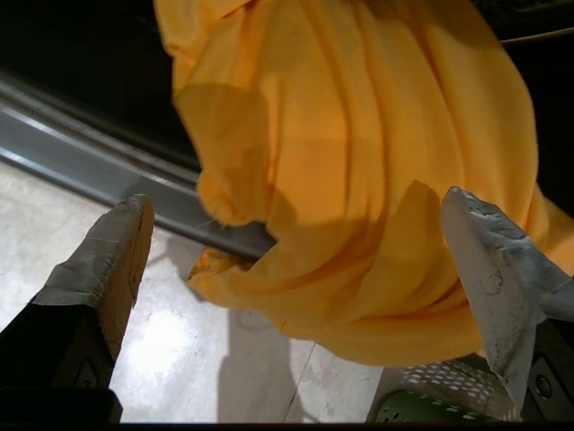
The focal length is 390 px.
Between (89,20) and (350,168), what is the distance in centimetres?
16.2

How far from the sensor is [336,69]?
0.164 m

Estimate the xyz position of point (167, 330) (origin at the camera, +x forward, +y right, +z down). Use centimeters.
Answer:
(54.4, -17.3, 16.4)

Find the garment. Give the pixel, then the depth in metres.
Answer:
(347, 150), 0.154 metres

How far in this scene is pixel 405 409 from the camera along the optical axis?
60.2cm

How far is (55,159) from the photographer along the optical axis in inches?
10.02

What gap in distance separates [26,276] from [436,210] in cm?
54.2

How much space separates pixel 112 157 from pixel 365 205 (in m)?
0.188

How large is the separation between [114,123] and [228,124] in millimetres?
68

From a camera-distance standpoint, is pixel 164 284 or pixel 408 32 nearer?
pixel 408 32

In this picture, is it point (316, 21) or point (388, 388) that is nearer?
point (316, 21)

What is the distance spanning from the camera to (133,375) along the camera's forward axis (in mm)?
525

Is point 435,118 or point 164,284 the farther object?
point 164,284

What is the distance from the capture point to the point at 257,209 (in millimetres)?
172

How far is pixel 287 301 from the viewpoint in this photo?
0.207m

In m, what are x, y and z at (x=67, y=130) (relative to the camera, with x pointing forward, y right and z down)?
(0.248, -0.147, -0.057)

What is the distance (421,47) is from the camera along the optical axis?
0.173 meters

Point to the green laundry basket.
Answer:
(407, 412)

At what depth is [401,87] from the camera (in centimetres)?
15.7

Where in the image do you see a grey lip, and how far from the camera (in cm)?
(60, 155), 25.4 cm
